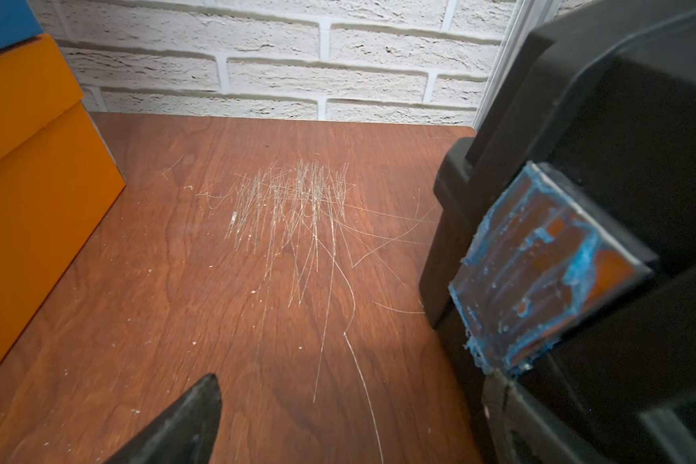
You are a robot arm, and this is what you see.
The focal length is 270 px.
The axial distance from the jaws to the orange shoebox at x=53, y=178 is 0.114 meters.
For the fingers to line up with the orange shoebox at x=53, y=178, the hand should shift 0.207 meters to the left.
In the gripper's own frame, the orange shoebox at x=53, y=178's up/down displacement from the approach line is 0.040 meters up.
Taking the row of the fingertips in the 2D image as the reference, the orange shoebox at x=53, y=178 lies above it.
